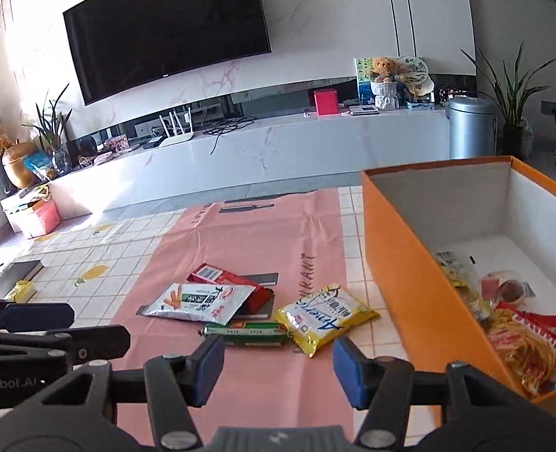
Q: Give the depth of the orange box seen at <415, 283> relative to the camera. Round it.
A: 0.2 m
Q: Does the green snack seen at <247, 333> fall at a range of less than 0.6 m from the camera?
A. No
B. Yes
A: B
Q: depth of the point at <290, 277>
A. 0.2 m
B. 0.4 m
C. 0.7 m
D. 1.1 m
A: B
